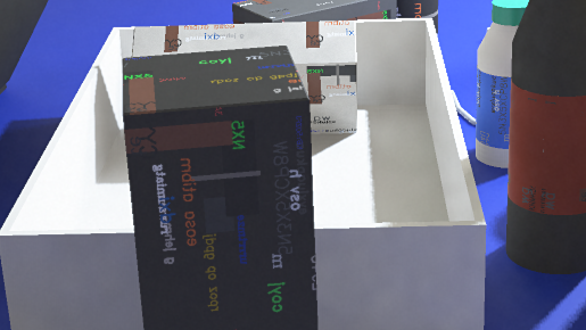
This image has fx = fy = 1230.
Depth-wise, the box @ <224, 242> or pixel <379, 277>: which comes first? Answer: The box @ <224, 242>.
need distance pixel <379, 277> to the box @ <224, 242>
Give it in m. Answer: 0.179 metres.
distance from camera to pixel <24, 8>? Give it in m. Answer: 0.973 metres.
